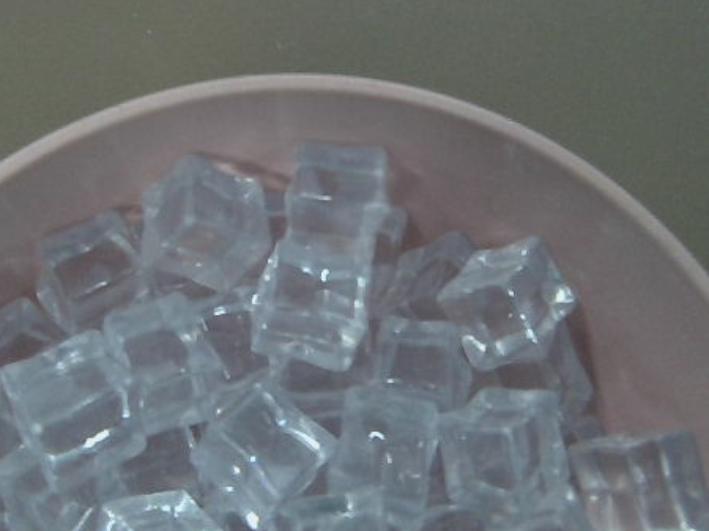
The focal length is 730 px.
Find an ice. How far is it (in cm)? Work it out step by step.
Position in the image: (645, 493)
Endpoints: (586, 508), (701, 475)
Span in pixels = √((701 - 586)² + (508 - 475)²) = 120 px
Real span ≈ 2.7 cm
Distance = focal length × real span / span in pixels = 730 × 2.7 / 120 = 16.4 cm
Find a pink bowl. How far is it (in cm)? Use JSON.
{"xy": [673, 358], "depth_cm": 17.2}
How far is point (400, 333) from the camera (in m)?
0.183
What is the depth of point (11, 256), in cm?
16.7
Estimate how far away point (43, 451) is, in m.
0.159
